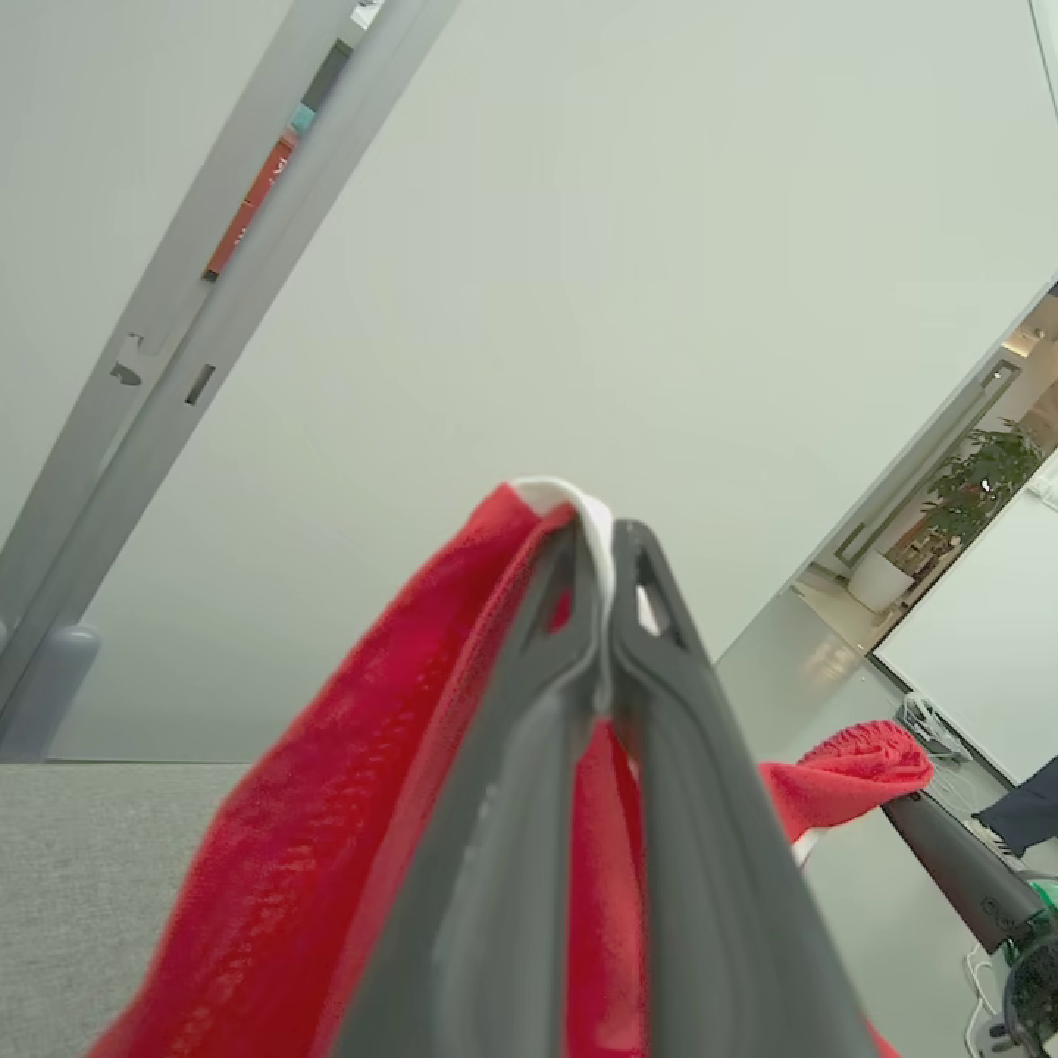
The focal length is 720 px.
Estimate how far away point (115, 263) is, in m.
0.460
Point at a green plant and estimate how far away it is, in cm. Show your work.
Pixel: (988, 472)
Edge pixels: (922, 539), (1023, 432)
Apparent span = √((1023 − 922)² + (539 − 432)²) = 147 px
Physical span ≈ 73.8 cm
Depth = focal length × physical span / apparent span = 720 × 73.8 / 147 = 361.5 cm
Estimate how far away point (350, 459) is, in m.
0.638
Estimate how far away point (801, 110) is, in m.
0.670
